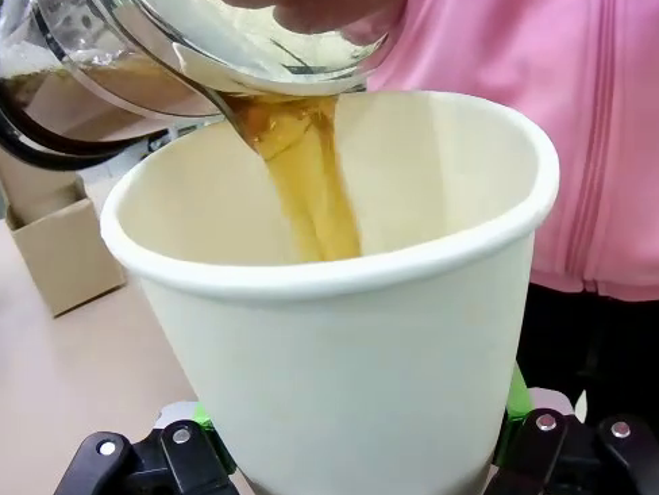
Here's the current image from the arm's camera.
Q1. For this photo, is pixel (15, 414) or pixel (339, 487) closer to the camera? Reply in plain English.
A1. Weighing pixel (15, 414) against pixel (339, 487) for camera distance, the nearer is pixel (339, 487).

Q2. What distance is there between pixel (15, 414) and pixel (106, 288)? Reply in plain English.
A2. The 3D distance between pixel (15, 414) and pixel (106, 288) comes to 166 mm.

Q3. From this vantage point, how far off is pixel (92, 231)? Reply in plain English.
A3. From the viewpoint of this photo, pixel (92, 231) is 414 mm away.

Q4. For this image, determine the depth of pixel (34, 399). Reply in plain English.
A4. Looking through the camera, pixel (34, 399) is about 314 mm away.

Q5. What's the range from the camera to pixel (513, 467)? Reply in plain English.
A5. Measured from the camera, pixel (513, 467) is 90 mm away.

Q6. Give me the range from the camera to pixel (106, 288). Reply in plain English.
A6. The distance from the camera to pixel (106, 288) is 442 mm.

